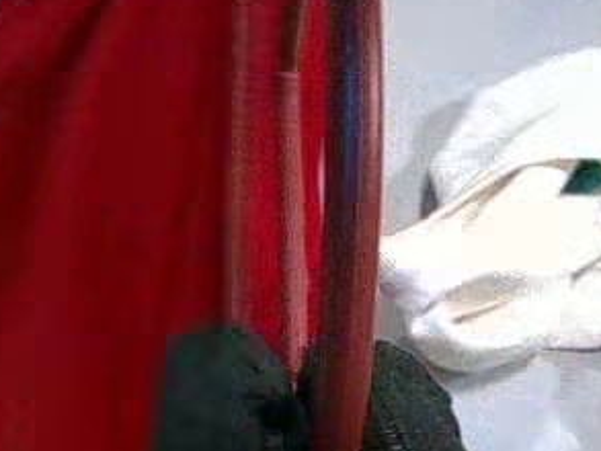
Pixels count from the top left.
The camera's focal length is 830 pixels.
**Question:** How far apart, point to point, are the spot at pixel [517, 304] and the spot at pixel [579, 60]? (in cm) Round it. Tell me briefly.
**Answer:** Straight-line distance, the spot at pixel [517, 304] to the spot at pixel [579, 60]: 23 cm.

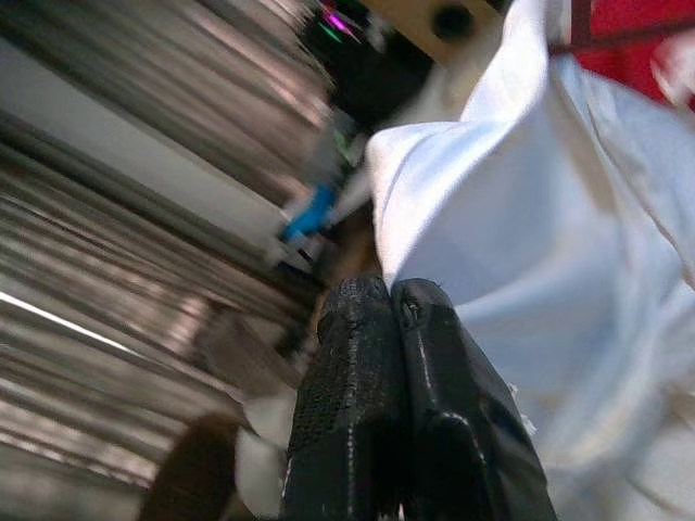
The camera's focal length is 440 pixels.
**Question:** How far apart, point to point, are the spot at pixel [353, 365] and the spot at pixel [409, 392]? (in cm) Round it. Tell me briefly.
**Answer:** Straight-line distance, the spot at pixel [353, 365] to the spot at pixel [409, 392]: 1 cm.

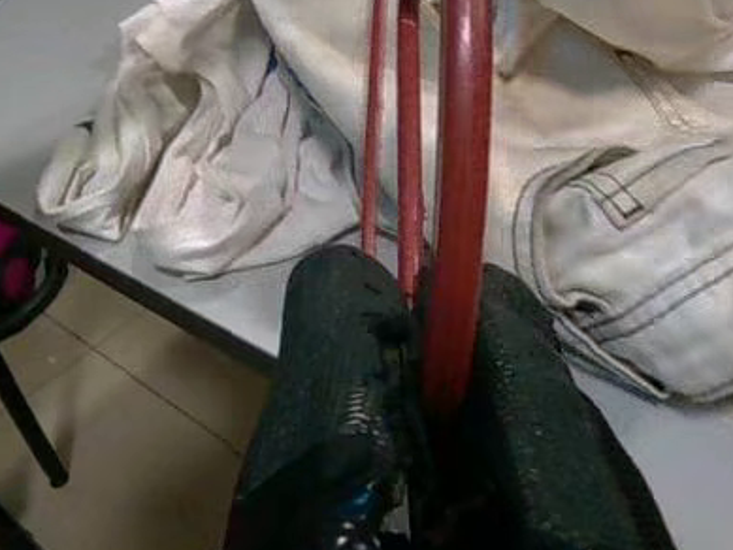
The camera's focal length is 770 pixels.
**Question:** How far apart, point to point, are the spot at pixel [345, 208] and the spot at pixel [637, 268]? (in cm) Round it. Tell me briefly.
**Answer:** Straight-line distance, the spot at pixel [345, 208] to the spot at pixel [637, 268]: 14 cm.

